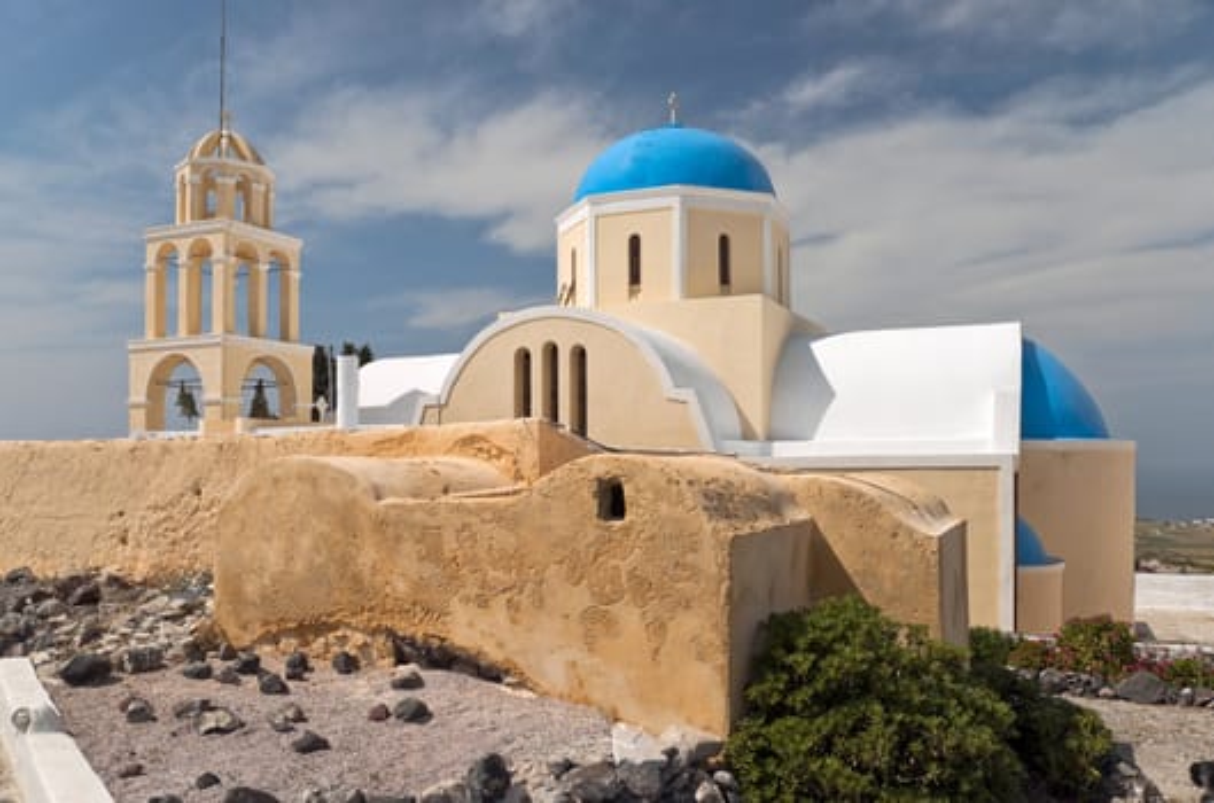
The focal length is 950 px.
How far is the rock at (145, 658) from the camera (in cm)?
600.4
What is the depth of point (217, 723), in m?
4.891
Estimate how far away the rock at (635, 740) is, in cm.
481.2
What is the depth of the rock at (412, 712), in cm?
506.6
